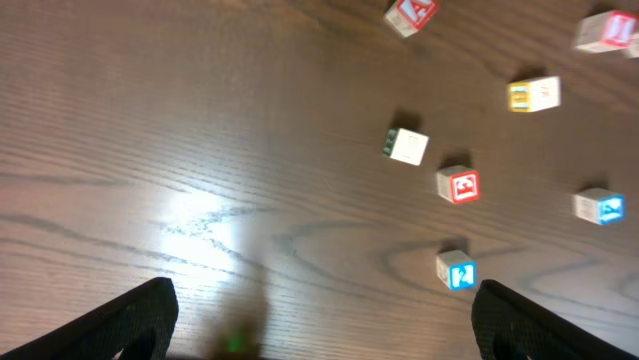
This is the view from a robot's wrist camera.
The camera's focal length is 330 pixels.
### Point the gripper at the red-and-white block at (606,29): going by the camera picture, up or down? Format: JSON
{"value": "up"}

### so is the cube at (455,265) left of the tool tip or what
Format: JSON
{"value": false}

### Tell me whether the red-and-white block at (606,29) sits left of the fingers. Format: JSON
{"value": false}

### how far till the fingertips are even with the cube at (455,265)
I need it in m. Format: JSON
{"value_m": 0.202}

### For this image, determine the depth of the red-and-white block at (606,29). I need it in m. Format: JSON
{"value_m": 0.310}

